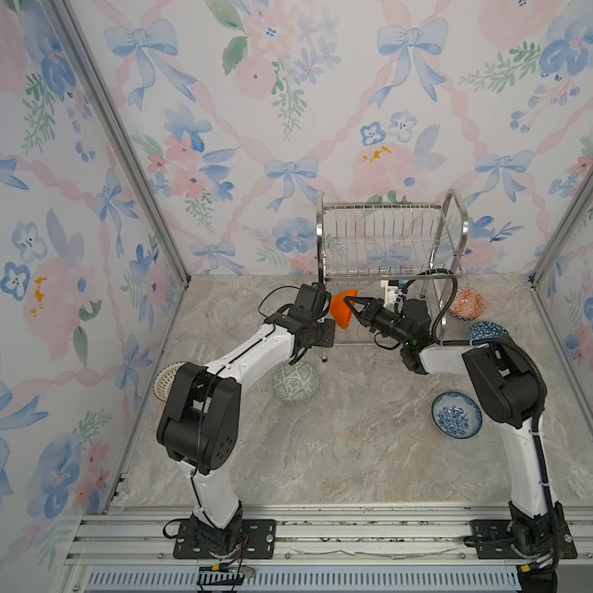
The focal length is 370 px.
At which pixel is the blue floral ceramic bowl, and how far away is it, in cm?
(455, 414), 91.5 cm
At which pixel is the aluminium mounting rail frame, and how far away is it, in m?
(315, 555), 0.743 m
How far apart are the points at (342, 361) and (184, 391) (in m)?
0.568
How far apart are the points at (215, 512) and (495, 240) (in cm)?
104.4
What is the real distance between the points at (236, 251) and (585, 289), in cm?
103.5
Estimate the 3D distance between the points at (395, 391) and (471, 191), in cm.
58.6
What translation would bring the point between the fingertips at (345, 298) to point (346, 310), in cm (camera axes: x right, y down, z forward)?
0.1, 2.9, -1.2
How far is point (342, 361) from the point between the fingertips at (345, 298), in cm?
18.9
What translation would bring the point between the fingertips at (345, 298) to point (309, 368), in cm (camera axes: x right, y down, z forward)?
-9.5, 18.2, 1.1
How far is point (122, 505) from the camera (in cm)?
81.0
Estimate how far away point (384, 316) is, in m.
0.887
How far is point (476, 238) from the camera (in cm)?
114.0
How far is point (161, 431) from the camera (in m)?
0.502
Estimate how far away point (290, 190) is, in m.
1.026
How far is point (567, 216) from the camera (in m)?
1.056
